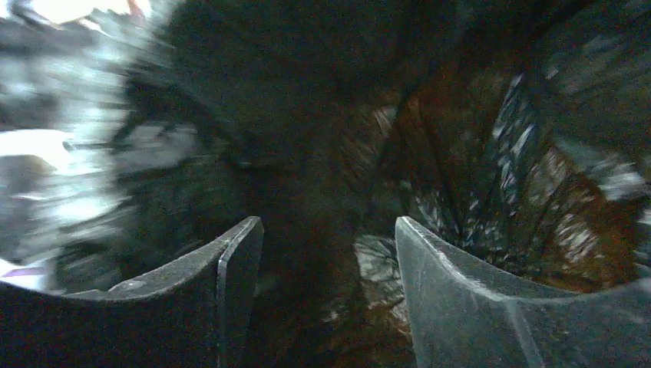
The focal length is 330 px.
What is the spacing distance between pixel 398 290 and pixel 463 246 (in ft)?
0.29

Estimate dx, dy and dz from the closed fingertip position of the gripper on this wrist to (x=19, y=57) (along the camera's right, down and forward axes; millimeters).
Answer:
(-166, -87, 28)

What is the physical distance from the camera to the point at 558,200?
0.663 feet

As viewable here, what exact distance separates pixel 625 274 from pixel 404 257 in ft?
0.54

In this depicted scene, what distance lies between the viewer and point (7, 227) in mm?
255

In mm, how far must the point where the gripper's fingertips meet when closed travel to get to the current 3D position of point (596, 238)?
174

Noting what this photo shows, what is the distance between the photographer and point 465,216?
0.795 ft

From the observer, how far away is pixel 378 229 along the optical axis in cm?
30.2

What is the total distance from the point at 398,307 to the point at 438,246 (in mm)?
222

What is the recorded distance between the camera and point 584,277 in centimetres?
21.2

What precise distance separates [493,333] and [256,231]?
10.1 centimetres

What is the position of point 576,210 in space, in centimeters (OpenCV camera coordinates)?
(15.0, 1.3, 20.1)

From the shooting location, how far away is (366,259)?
0.31 metres

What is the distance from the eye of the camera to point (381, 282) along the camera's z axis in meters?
0.31

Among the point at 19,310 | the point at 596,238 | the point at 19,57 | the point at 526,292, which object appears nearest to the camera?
the point at 19,310

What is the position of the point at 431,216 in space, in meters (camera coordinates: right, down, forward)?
(0.081, 0.022, 0.271)

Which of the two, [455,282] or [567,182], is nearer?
[455,282]

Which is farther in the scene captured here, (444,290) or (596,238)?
(596,238)

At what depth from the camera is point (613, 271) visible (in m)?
0.20

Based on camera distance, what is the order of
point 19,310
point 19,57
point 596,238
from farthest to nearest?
point 596,238 > point 19,57 > point 19,310

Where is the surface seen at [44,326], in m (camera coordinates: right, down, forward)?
(-0.036, 0.017, 0.042)

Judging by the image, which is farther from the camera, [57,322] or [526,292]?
[526,292]

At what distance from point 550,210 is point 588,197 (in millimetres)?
21

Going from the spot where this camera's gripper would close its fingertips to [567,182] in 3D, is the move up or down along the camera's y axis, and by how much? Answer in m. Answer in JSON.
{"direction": "up", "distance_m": 0.020}

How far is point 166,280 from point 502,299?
72 mm

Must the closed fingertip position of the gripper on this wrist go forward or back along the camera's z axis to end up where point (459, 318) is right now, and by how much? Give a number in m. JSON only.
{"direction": "back", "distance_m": 0.072}

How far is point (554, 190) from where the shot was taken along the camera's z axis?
7.88 inches
